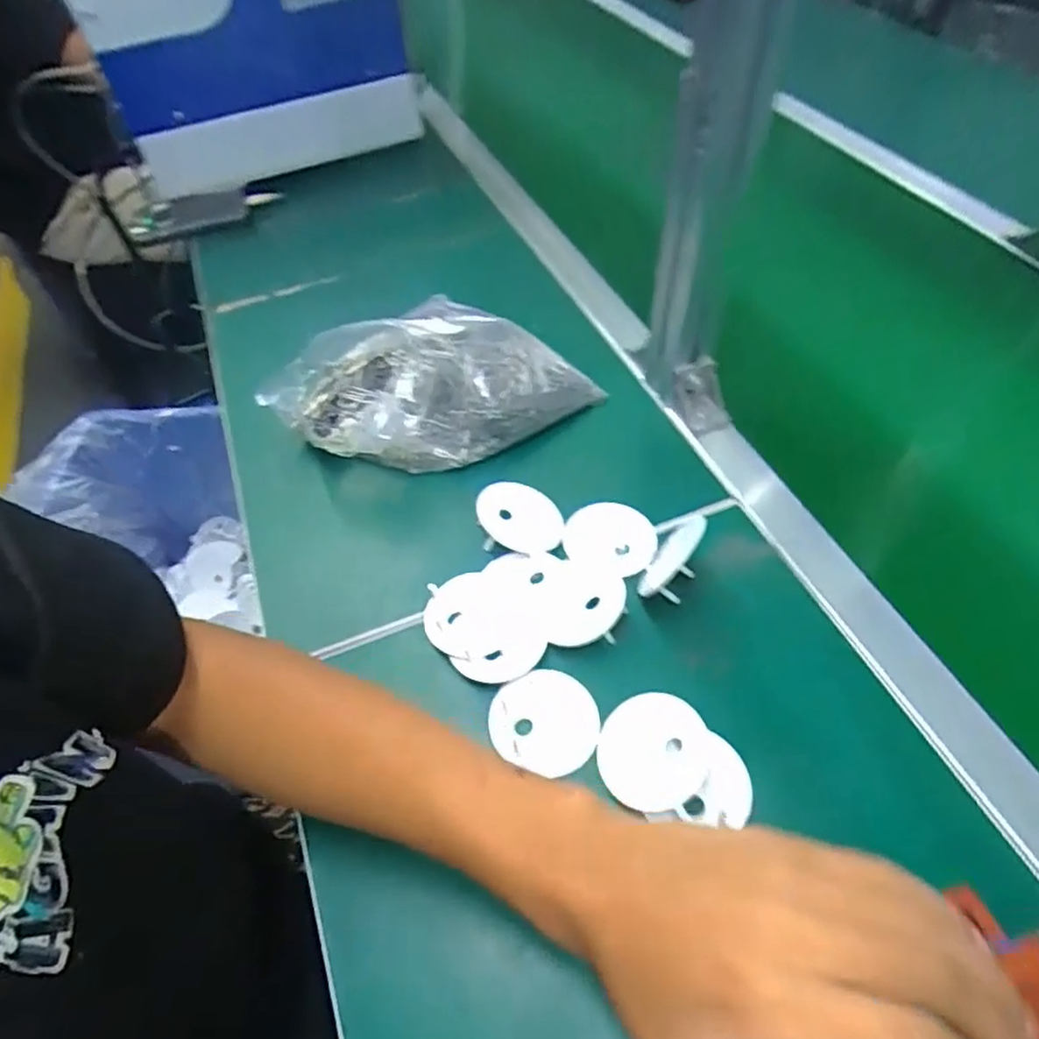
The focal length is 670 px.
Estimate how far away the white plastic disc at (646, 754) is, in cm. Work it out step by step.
Edges: (651, 692), (651, 816)
Real size ≈ 7.1 cm
Size in pixels = 816 - 692 = 124 px
Depth = focal length × real size / size in pixels = 670 × 7.1 / 124 = 38.4 cm
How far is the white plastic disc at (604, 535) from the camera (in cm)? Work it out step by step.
Edges: (562, 540), (657, 540)
Real size ≈ 6.9 cm
Size in pixels = 657 - 562 = 95 px
Depth = focal length × real size / size in pixels = 670 × 6.9 / 95 = 48.7 cm
